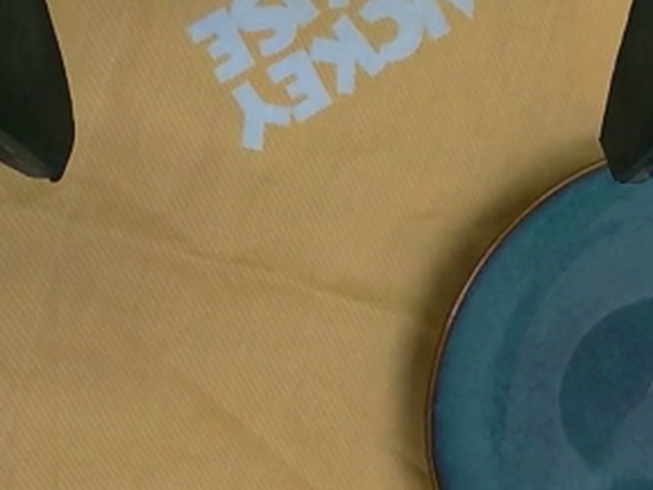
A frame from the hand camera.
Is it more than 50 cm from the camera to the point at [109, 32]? no
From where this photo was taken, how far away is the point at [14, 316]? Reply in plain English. Seen from the camera, the point at [14, 316] lies at a depth of 33.9 cm.
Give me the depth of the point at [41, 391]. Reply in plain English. The point at [41, 391] has a depth from the camera of 34.4 cm.
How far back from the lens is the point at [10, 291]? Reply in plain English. From the look of it, the point at [10, 291] is 33.7 cm from the camera.
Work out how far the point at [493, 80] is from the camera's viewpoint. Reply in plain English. Seen from the camera, the point at [493, 80] lies at a depth of 35.7 cm.
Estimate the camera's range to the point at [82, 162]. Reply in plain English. From where the picture was taken, the point at [82, 162] is about 33.6 cm away.
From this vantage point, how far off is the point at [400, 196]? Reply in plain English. Looking through the camera, the point at [400, 196] is about 35.6 cm away.
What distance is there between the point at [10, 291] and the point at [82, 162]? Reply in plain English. The actual distance between the point at [10, 291] and the point at [82, 162] is close to 5.6 cm.
